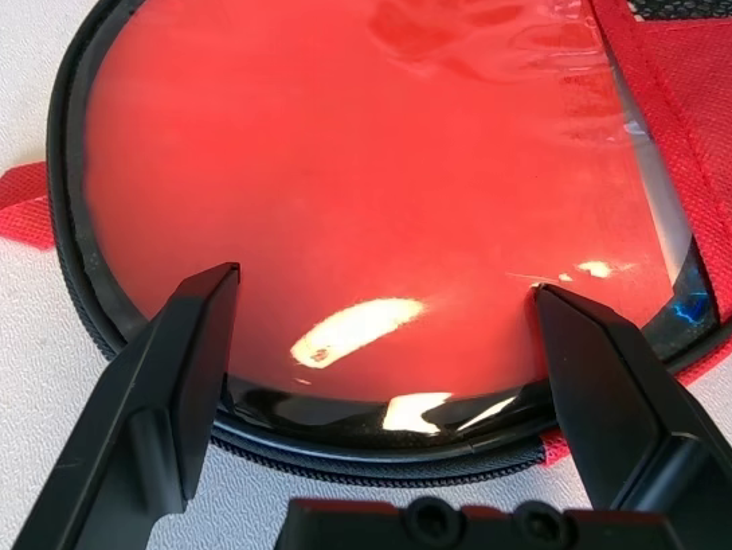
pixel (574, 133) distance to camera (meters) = 0.155
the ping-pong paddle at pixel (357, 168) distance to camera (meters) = 0.145
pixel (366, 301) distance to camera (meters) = 0.131
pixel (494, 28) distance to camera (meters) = 0.162
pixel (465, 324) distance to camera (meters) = 0.129
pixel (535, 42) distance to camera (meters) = 0.164
